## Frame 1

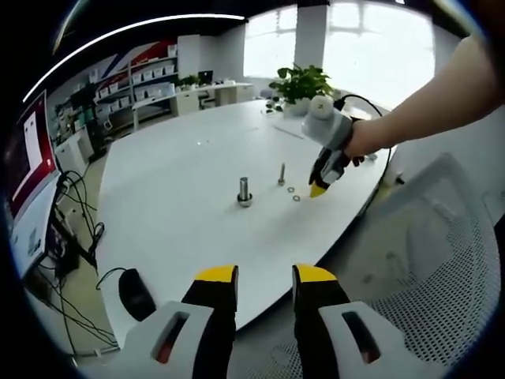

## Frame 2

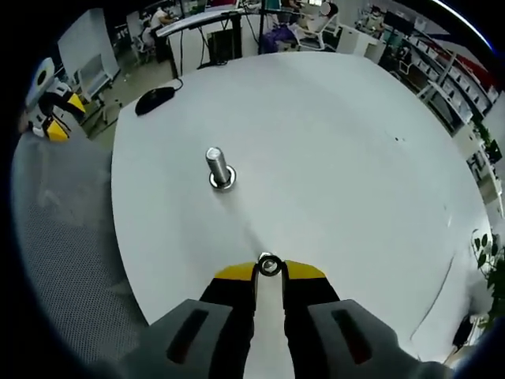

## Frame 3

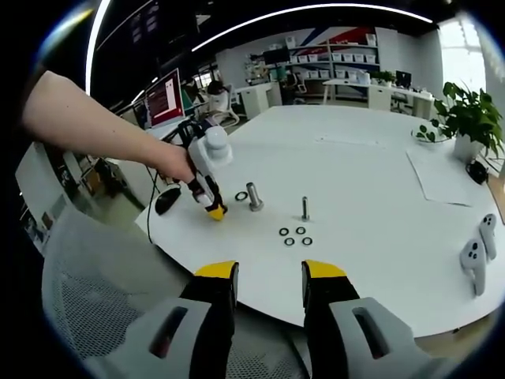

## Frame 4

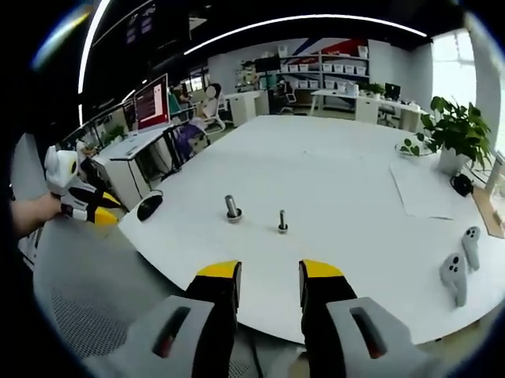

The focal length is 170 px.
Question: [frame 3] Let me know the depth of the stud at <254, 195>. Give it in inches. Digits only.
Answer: 14.2

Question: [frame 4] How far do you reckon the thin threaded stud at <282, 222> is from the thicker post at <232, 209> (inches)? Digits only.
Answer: 4.6

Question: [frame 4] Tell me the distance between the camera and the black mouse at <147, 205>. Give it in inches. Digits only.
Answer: 17.5

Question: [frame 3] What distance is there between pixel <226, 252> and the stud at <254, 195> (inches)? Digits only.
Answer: 5.2

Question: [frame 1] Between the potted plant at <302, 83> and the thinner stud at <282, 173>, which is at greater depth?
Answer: potted plant

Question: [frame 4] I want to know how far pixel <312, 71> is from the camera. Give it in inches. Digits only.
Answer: 163.3

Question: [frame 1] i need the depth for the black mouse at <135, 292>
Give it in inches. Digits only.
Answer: 7.4

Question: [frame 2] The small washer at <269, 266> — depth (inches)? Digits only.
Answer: 4.8

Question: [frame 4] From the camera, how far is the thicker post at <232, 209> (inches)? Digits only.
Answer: 14.2

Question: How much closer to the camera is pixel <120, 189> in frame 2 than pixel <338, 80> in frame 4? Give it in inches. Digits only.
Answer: 146.7

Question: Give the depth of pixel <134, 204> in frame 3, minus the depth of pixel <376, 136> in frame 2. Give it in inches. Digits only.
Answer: 68.3

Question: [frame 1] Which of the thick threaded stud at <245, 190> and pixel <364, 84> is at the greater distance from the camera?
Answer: pixel <364, 84>

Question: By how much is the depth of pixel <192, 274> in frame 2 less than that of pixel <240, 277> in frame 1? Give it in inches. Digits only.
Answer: 3.3

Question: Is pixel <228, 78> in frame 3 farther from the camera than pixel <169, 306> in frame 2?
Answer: Yes.

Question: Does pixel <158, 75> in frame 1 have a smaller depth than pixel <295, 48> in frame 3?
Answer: Yes.

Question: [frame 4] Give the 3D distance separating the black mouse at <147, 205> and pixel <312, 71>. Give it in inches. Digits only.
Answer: 220.9

